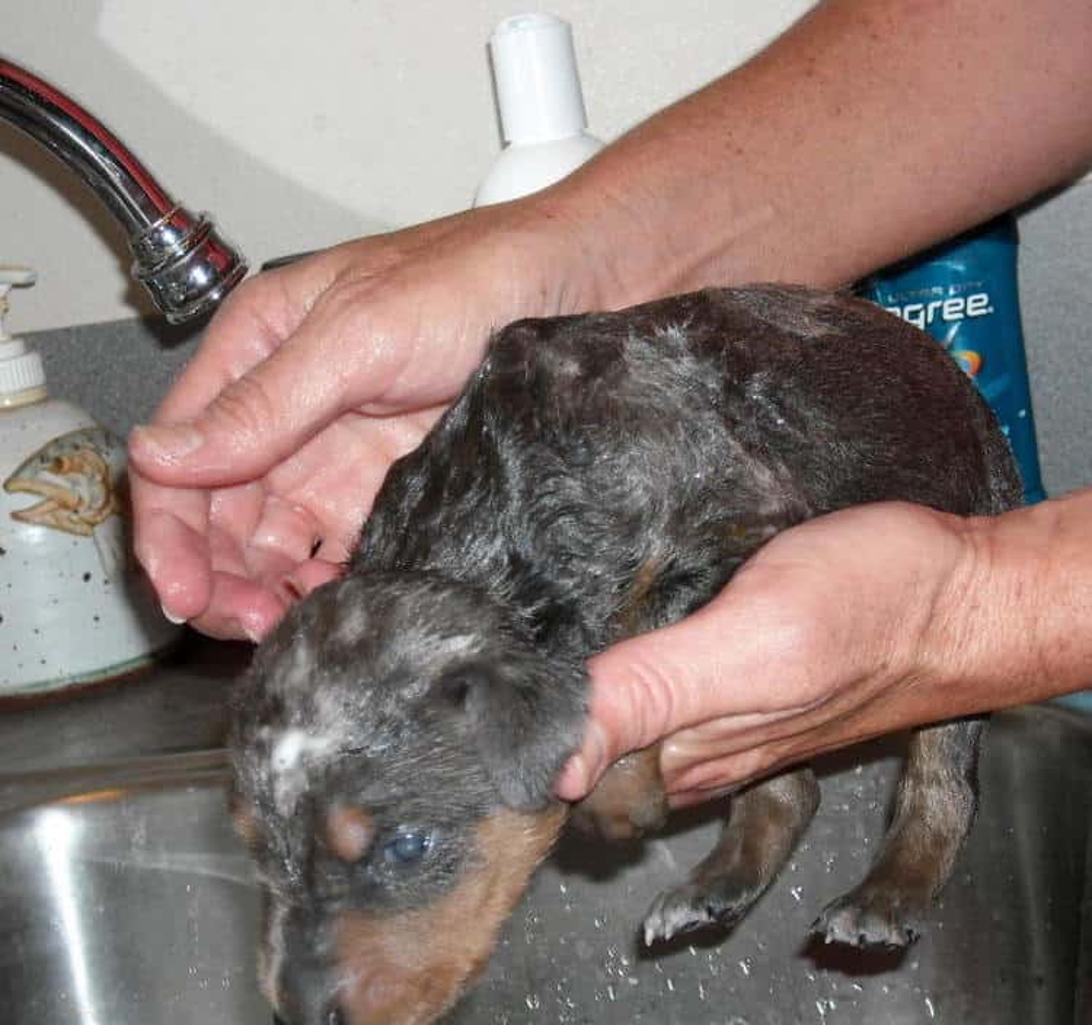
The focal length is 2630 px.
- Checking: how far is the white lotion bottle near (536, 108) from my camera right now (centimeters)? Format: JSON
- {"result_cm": 86.5}
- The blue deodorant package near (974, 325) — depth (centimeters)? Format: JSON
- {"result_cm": 90.0}
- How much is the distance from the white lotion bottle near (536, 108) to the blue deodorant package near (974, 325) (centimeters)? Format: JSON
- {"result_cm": 16.9}
